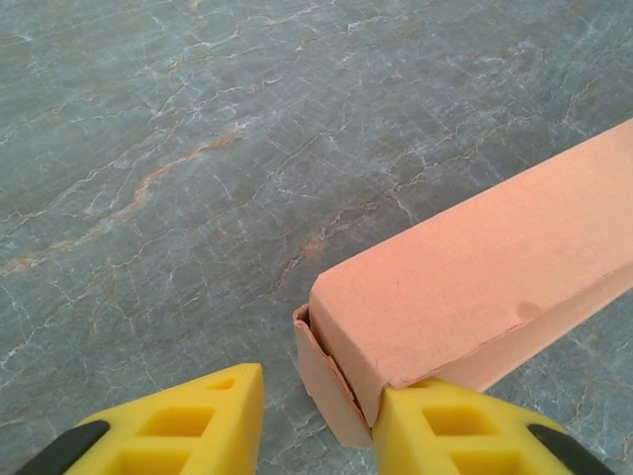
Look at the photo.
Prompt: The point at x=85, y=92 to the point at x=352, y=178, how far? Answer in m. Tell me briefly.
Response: Between the point at x=85, y=92 and the point at x=352, y=178, the distance is 0.206 m.

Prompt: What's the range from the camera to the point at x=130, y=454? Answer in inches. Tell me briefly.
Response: The point at x=130, y=454 is at a depth of 2.3 in.

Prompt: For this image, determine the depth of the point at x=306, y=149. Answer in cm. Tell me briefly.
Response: The distance from the camera to the point at x=306, y=149 is 26.0 cm.

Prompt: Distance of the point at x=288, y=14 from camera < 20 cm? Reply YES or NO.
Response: NO.

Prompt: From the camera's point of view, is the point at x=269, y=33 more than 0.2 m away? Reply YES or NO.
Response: YES.

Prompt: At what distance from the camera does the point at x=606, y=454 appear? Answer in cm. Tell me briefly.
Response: From where the picture was taken, the point at x=606, y=454 is about 17.8 cm away.

